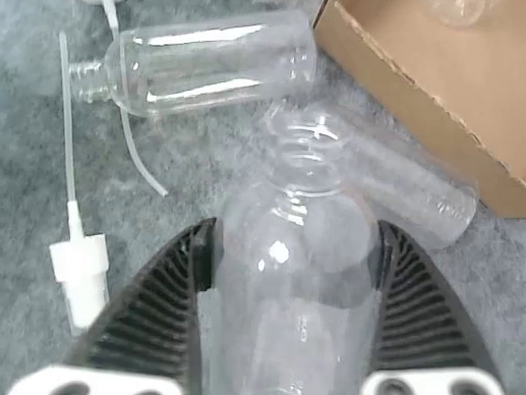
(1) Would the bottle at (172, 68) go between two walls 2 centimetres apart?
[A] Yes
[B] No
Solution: [B]
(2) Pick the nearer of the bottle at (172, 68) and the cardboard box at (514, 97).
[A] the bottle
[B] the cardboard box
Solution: [A]
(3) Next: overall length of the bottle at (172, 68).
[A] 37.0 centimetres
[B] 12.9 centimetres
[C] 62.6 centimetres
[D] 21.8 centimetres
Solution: [B]
